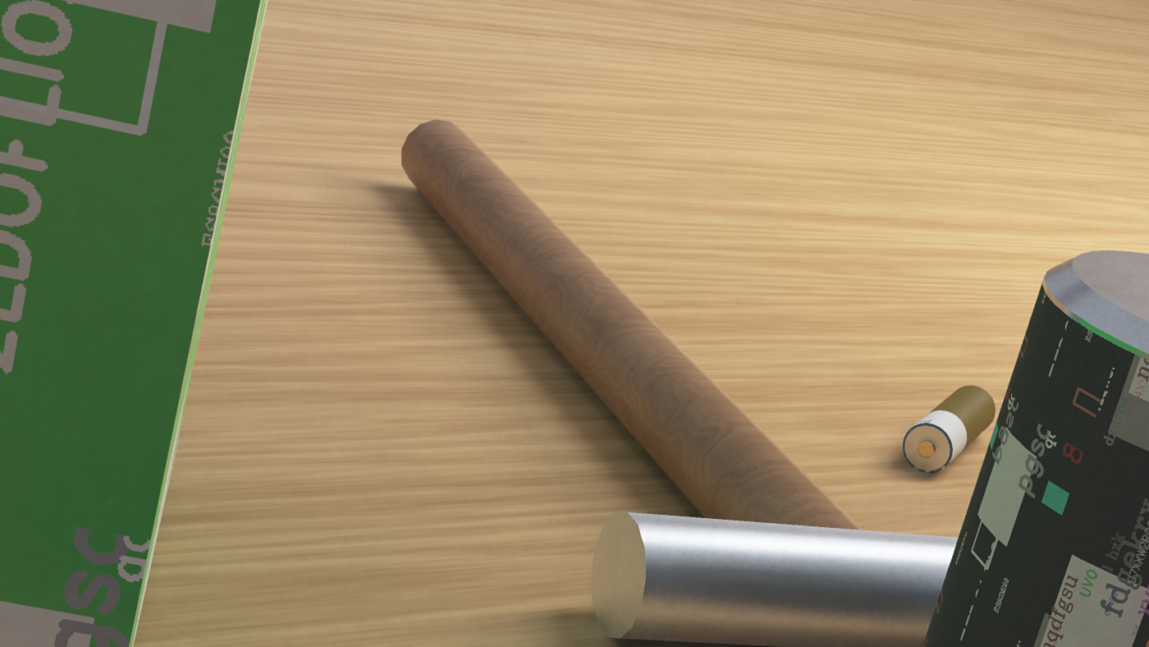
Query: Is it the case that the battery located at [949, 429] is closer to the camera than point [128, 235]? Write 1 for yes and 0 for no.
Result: 0
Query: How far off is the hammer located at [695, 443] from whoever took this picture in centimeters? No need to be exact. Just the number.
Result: 53
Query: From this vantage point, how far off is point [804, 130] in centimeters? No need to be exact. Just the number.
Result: 102
